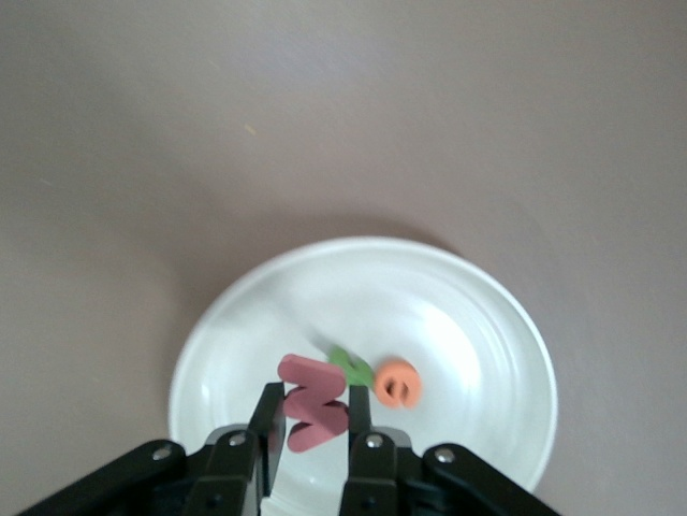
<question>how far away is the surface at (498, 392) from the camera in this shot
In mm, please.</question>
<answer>The camera is 230 millimetres from the surface at (498, 392).</answer>
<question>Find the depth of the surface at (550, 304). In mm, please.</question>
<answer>It's 230 millimetres away.</answer>
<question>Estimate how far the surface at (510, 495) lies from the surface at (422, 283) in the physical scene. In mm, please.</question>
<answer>Just about 126 millimetres.</answer>
